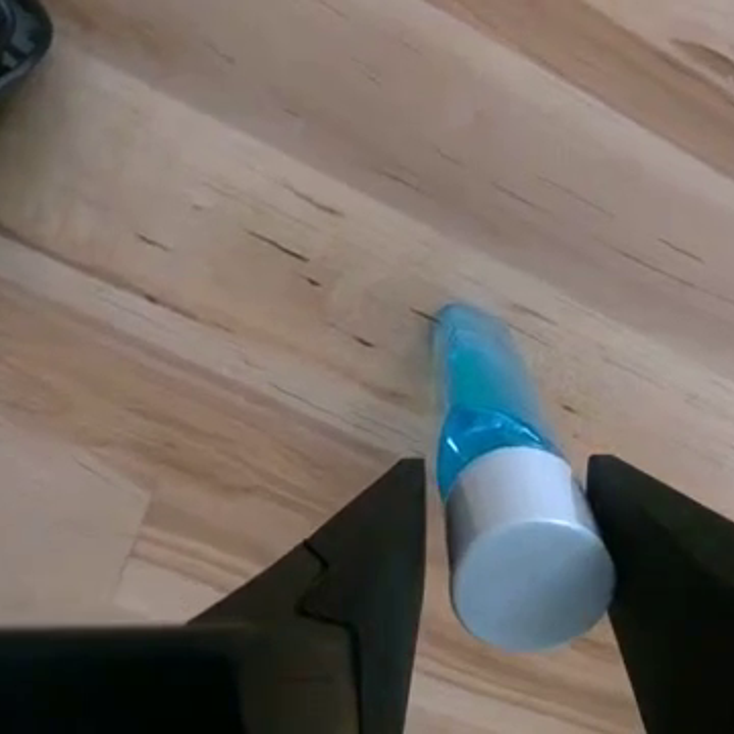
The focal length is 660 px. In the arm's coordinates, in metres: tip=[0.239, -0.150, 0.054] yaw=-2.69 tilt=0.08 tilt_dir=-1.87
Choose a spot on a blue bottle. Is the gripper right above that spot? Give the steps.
Blue bottle: at (529, 553)
Spot straight below the gripper: (517, 479)
Offset right in the image: about -0.003 m
Offset up in the image: about 0.004 m
Image right, in the arm's axes = (cos(yaw), sin(yaw)) = (cos(-2.69), sin(-2.69)) = (-0.900, -0.436)
Image up, in the arm's axes = (-sin(yaw), cos(yaw)) = (0.436, -0.900)
Move = offset right * image right + offset up * image up = -0.003 * (-0.900, -0.436) + 0.004 * (0.436, -0.900) = (0.004, -0.002) m
New position = tip + move = (0.239, -0.150) + (0.004, -0.002) = (0.243, -0.152) m
Distance to move = sqrt(0.004^2 + (-0.002)^2) = 0.004 m
Lined up (within 0.02 m)? 0.004 < 0.02, so yes
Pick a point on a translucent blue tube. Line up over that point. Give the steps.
Translucent blue tube: at (474, 353)
Spot straight below the gripper: (517, 479)
Offset right in the image: about -0.005 m
Offset up in the image: about 0.012 m
Image right, in the arm's axes = (cos(yaw), sin(yaw)) = (cos(-2.69), sin(-2.69)) = (-0.900, -0.436)
Image up, in the arm's axes = (-sin(yaw), cos(yaw)) = (0.436, -0.900)
Move = offset right * image right + offset up * image up = -0.005 * (-0.900, -0.436) + 0.012 * (0.436, -0.900) = (0.010, -0.009) m
New position = tip + move = (0.239, -0.150) + (0.010, -0.009) = (0.249, -0.159) m
Distance to move = sqrt(0.010^2 + (-0.009)^2) = 0.013 m
Lined up to begin with (within 0.02 m)? 0.013 < 0.02, so yes
